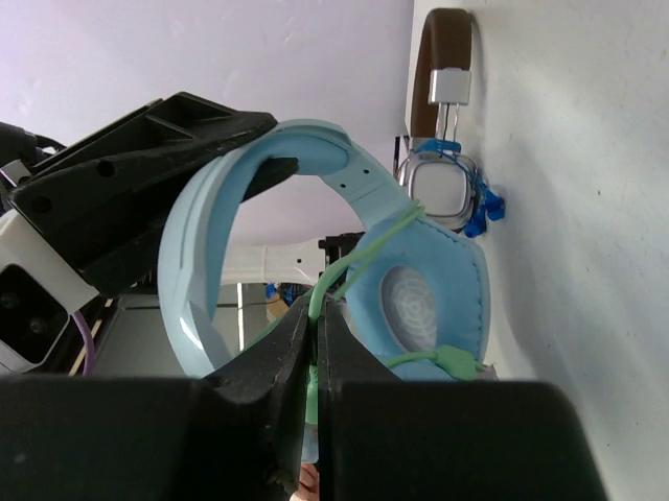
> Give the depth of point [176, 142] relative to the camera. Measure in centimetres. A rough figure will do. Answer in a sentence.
The camera sees point [176, 142] at a depth of 21 centimetres.
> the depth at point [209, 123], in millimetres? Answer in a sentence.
The depth of point [209, 123] is 211 millimetres.
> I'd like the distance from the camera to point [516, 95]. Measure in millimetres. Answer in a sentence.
Point [516, 95] appears at a camera distance of 278 millimetres.
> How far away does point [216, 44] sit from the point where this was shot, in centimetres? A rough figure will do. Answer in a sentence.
The range from the camera to point [216, 44] is 69 centimetres.
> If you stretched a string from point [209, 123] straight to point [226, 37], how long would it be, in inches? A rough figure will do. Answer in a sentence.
A straight line from point [209, 123] to point [226, 37] would be 22 inches long.
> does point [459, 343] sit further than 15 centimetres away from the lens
Yes.
